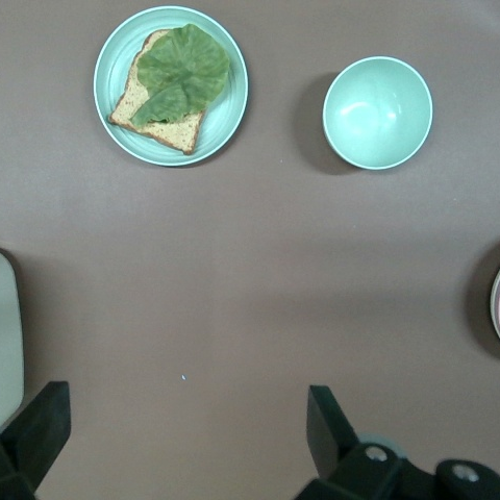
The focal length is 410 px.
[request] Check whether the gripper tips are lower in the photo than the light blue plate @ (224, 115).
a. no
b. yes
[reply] b. yes
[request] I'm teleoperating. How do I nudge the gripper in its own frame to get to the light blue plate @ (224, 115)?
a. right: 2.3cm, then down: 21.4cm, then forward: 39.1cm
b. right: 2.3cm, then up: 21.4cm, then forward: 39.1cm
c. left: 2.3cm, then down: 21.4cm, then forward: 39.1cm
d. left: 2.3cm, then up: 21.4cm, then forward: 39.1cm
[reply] b. right: 2.3cm, then up: 21.4cm, then forward: 39.1cm
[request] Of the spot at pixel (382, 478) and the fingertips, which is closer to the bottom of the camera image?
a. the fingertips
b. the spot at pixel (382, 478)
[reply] b. the spot at pixel (382, 478)
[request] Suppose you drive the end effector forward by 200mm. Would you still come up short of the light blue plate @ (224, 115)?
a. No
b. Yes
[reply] b. Yes
